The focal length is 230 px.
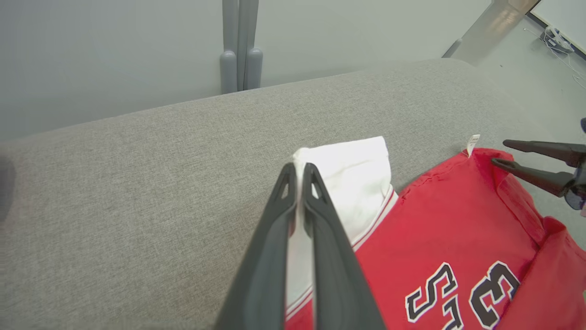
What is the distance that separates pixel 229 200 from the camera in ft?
0.67

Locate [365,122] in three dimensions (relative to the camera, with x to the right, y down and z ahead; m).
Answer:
(0.098, -0.047, 0.302)

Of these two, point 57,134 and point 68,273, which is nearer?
point 68,273

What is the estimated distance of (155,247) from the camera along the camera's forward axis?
0.559 feet

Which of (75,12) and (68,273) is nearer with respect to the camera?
(68,273)

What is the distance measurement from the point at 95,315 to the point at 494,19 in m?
3.50

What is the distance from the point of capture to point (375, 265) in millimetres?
200

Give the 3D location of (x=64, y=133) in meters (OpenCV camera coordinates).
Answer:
(-0.230, -0.024, 0.214)

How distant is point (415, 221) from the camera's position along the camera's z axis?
0.24 meters

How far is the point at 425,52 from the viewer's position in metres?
0.91

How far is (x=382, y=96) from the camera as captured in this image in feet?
1.16

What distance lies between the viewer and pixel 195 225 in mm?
185

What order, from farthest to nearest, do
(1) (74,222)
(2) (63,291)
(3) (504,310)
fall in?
(3) (504,310)
(1) (74,222)
(2) (63,291)

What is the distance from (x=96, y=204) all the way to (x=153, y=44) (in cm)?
38.0

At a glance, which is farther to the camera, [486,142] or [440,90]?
[440,90]

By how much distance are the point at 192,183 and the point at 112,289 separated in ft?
0.31

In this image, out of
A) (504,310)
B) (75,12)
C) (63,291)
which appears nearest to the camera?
(63,291)

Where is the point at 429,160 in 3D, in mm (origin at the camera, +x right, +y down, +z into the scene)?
(180, 4, 290)

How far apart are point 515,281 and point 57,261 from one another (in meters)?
0.42

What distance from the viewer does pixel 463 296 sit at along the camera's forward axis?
0.20 m

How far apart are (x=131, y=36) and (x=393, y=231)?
530 millimetres

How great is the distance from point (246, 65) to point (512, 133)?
58.5 centimetres

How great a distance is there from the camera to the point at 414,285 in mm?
198
